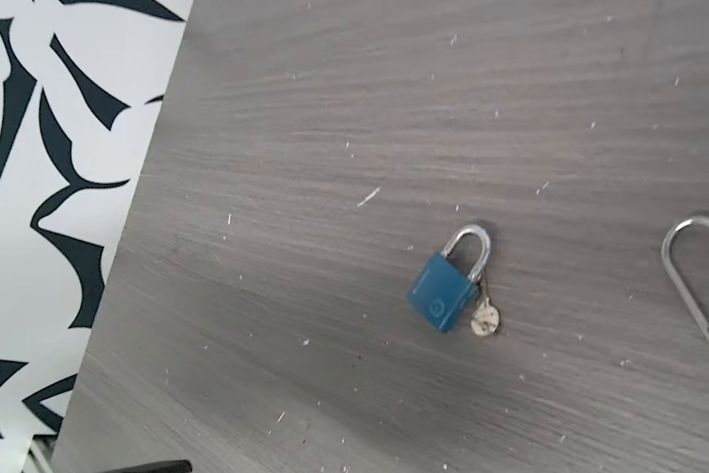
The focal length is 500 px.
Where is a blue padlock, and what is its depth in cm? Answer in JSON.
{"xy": [442, 290], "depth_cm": 30.7}
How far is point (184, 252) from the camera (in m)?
0.542
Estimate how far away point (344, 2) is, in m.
0.464
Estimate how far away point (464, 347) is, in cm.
30.5
